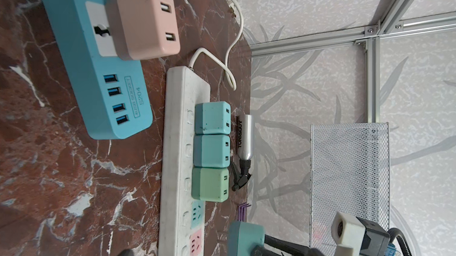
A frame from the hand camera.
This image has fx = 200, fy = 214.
Prompt: If the teal plug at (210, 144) should be pushed away from the marble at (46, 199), do the fingers go on its left or right side in the camera image?
Response: left

Prompt: If the blue power strip were perfectly sharp in this shot, would any blur on the teal plug come from it being behind the focus or in front of the focus?
Response: behind the focus

Prompt: Pushing the blue power strip from its right side in the image, would it travel toward the middle or the edge of the photo?
Response: the edge

Prompt: Slicing the image top to bottom at a point between the teal plug and the marble, would the marble be in the left or right half?
Response: left

Prompt: In a camera coordinate system whose z axis points into the scene, would the blue power strip sit at a lower z than the teal plug?
Response: yes

Prompt: If you guide a person facing the camera toward the blue power strip by clock directions, with 12 straight ahead, is it closer to 3 o'clock or 9 o'clock?
Response: 3 o'clock

